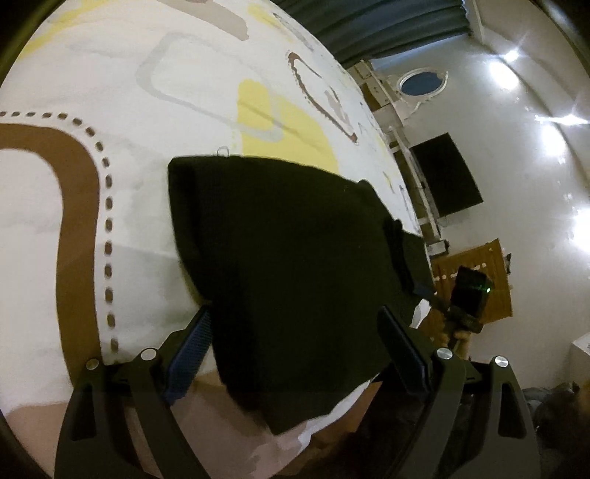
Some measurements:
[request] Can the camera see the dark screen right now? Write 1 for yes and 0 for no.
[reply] 1
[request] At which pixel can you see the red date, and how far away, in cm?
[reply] This image doesn't seem to have a red date in it.
